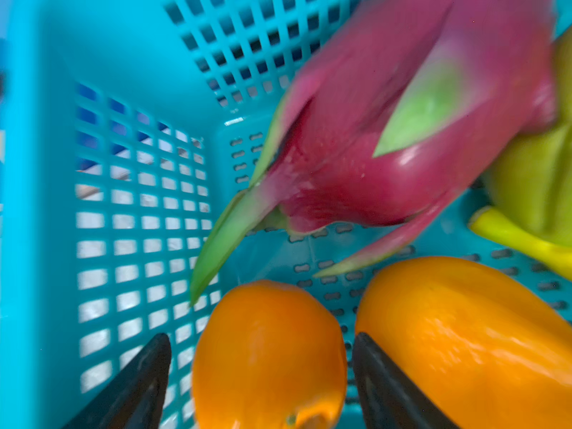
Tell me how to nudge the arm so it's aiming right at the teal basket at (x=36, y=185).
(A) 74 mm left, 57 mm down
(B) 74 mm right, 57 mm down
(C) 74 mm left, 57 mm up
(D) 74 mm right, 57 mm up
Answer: C
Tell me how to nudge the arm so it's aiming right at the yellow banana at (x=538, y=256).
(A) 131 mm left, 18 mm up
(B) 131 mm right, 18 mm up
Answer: B
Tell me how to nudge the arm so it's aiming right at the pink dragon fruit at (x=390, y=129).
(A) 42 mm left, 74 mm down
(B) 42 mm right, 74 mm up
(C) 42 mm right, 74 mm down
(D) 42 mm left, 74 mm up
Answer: B
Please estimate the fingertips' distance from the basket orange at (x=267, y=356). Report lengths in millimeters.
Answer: 9 mm
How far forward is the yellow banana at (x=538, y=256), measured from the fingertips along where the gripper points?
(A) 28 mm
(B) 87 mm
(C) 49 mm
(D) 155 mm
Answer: A
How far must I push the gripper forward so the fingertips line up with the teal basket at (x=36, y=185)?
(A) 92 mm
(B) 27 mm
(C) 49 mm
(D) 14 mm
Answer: D
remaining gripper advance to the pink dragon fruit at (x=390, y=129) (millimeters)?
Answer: 15 mm
